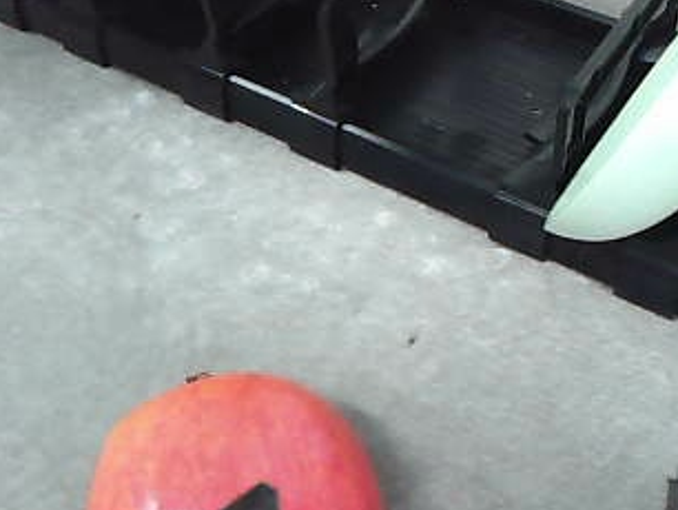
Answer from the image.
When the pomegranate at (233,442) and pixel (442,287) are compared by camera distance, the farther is pixel (442,287).
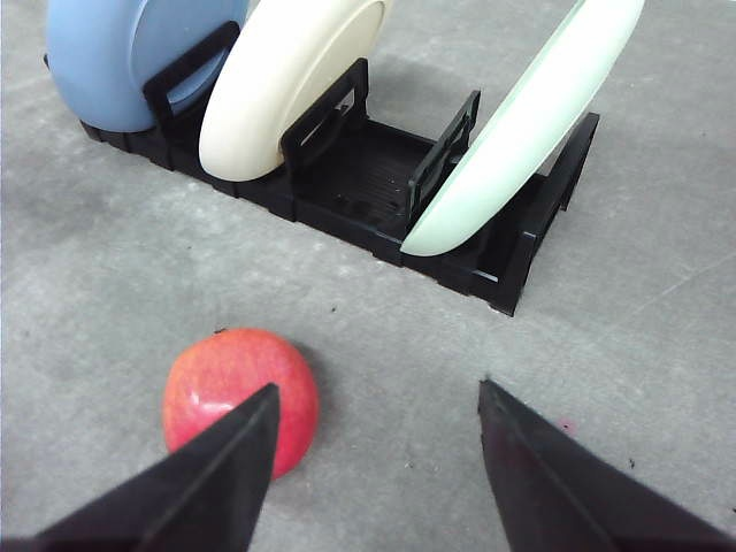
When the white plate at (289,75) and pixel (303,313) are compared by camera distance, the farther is pixel (303,313).
